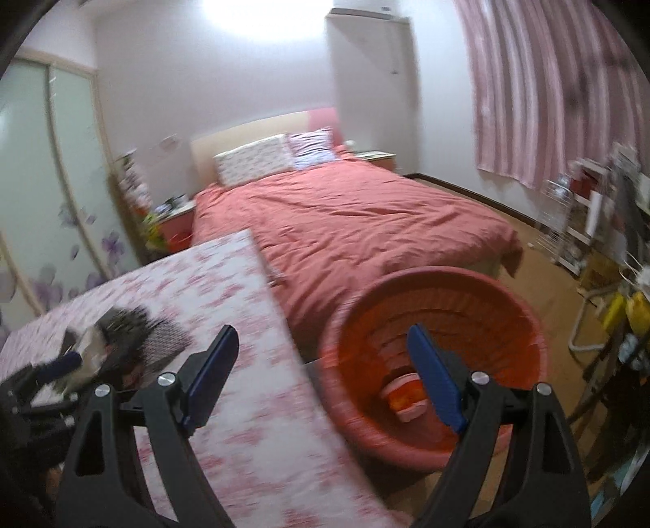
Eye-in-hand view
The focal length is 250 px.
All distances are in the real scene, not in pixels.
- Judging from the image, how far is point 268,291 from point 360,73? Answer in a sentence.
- The 3D distance between point 268,291 and point 360,73 comes to 287.2 cm.
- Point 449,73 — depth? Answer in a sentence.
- In camera coordinates, point 449,73 has a depth of 184.2 cm.
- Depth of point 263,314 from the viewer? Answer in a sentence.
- Point 263,314 has a depth from the camera of 31.1 cm.
